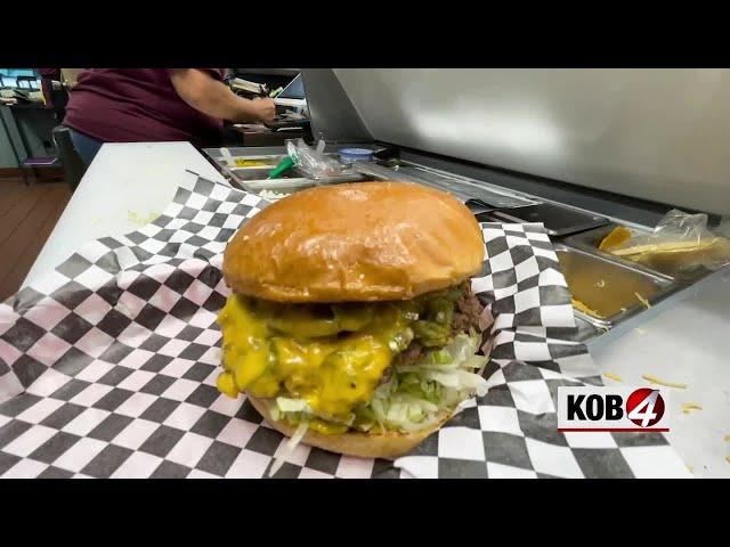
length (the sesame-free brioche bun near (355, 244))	121 mm
